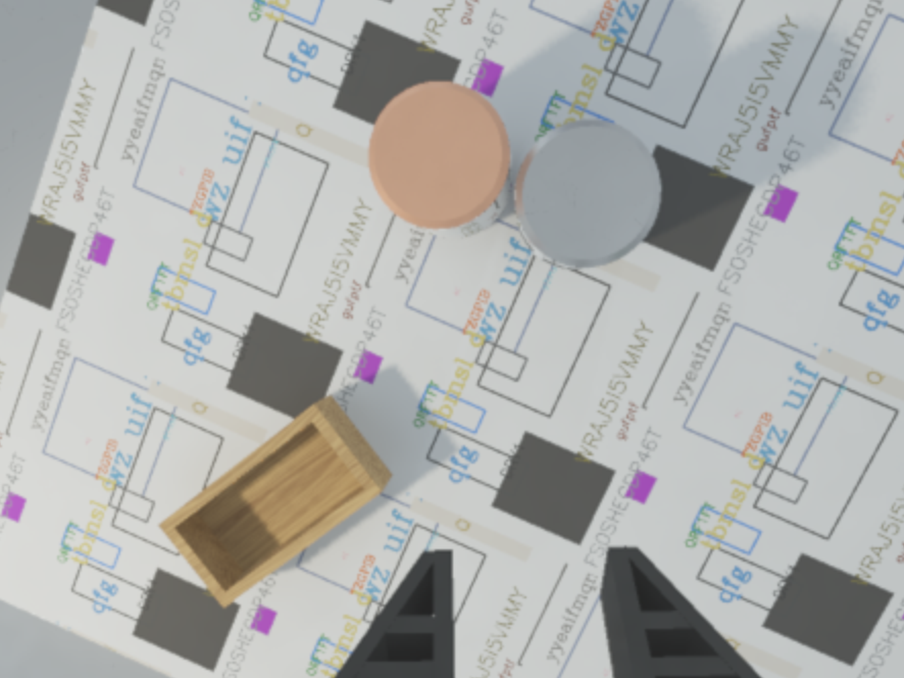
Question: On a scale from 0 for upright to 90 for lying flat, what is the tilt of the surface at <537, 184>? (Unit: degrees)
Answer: 90 deg

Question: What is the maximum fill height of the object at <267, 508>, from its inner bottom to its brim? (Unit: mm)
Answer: 39 millimeters

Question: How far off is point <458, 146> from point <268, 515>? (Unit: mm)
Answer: 286 millimeters

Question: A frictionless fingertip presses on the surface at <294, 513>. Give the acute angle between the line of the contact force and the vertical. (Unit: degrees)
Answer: 0 deg

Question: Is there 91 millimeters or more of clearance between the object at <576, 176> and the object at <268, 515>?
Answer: yes

